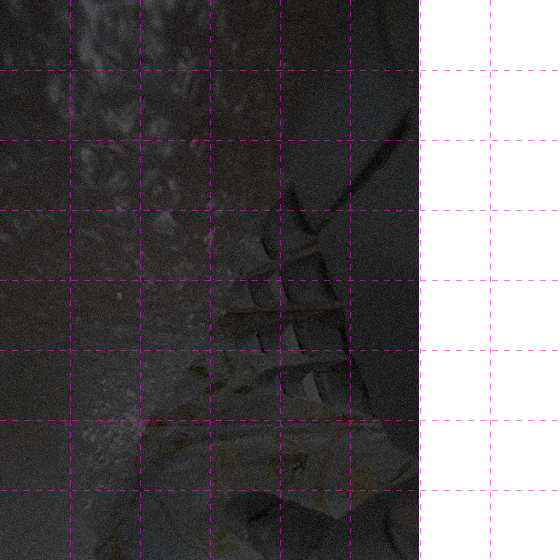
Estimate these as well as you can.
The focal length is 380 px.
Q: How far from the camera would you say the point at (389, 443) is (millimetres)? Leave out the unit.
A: 393
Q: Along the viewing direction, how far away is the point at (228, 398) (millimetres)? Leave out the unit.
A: 503
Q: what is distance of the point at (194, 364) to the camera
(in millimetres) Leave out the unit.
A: 543
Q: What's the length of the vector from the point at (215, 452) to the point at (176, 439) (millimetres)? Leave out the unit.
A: 62
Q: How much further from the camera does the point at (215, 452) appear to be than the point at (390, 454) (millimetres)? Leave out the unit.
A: 89
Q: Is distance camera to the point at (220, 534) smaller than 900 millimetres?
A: yes
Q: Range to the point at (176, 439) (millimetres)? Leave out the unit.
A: 510
